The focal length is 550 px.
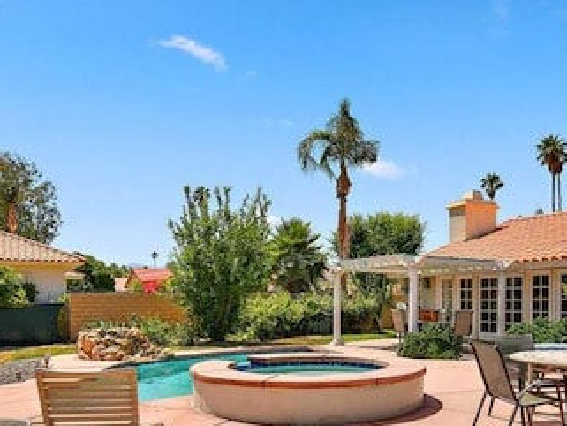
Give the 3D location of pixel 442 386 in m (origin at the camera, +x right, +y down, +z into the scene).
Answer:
(2.90, 3.16, 9.71)

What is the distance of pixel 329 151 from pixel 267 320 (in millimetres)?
11388

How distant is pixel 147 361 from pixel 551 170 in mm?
41991

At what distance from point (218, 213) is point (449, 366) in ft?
30.2

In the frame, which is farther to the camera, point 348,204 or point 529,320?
point 348,204

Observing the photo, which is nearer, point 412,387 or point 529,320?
point 412,387

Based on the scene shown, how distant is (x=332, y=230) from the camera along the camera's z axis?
34149mm

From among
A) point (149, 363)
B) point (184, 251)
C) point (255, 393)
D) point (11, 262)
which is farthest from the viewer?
point (11, 262)

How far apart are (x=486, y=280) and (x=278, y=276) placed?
13427 mm

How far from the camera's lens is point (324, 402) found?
6.93 meters

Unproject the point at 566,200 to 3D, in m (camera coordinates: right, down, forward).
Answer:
(25.86, -1.01, 49.97)

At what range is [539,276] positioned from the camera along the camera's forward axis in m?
18.1

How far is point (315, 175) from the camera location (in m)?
30.0

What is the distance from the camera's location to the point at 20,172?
154 feet

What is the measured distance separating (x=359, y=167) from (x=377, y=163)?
1020 millimetres

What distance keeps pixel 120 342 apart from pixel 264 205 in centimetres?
667

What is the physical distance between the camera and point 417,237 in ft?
125

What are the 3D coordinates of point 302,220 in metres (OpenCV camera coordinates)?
(1.13, 0.49, 31.07)

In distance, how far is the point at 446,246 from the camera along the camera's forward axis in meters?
24.9

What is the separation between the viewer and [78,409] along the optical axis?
419 centimetres

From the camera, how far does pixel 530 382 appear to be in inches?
258

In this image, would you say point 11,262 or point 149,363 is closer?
point 149,363

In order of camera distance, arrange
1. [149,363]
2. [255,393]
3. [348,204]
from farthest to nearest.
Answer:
[348,204]
[149,363]
[255,393]
